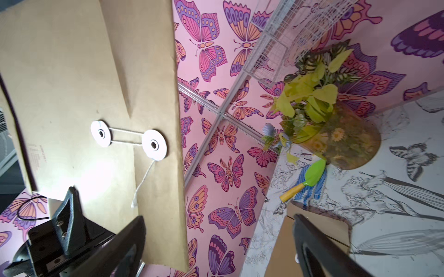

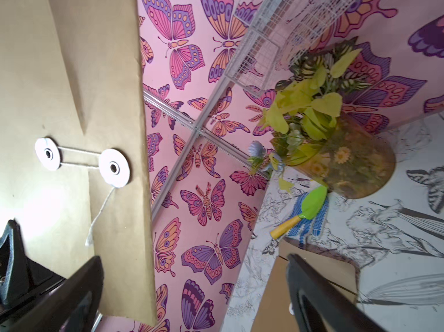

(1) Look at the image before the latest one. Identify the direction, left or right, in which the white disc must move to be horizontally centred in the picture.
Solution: right
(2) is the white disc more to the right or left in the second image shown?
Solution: left
